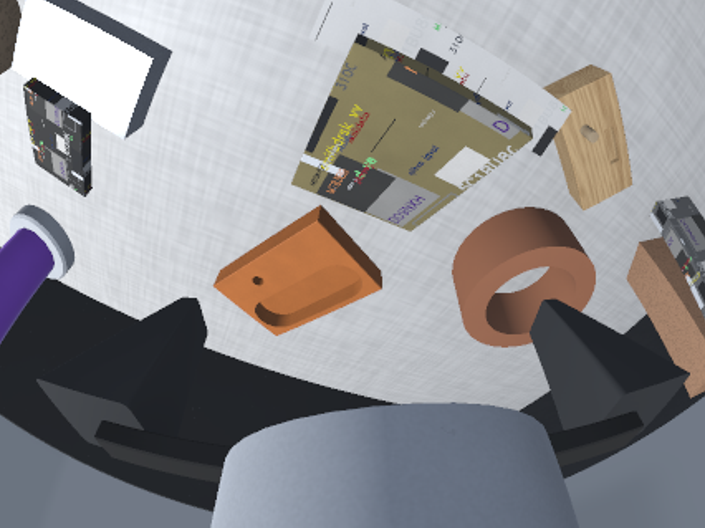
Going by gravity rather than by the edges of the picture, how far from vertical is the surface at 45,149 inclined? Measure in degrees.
73
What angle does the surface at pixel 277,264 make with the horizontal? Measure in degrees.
0
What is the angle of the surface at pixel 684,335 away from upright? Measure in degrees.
0
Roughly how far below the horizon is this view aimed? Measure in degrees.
48
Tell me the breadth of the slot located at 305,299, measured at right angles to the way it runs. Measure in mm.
38
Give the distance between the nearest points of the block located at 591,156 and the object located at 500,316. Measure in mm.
20
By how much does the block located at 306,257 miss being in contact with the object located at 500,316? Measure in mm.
59
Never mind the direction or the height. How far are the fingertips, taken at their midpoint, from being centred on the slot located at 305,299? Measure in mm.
140
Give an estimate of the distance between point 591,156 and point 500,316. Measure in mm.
153
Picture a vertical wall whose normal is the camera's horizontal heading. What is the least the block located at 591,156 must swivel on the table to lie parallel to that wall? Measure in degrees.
57
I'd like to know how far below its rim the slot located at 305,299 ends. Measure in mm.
16
